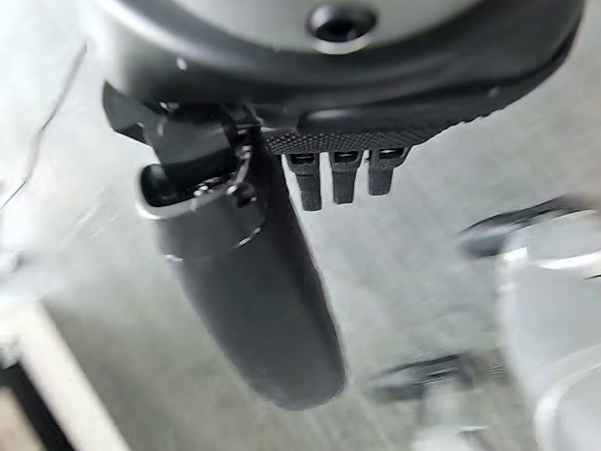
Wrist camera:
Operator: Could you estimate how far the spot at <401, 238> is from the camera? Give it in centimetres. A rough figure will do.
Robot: Approx. 60 centimetres.
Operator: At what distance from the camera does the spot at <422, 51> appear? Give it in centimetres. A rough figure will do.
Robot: Approx. 5 centimetres.
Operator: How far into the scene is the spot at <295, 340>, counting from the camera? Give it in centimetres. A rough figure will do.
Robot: Approx. 9 centimetres.
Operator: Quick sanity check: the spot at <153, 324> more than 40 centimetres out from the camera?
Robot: Yes.
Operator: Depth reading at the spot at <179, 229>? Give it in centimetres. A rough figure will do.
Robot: Approx. 6 centimetres.
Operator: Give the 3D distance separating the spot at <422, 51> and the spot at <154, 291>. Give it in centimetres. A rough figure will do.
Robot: Approx. 96 centimetres.
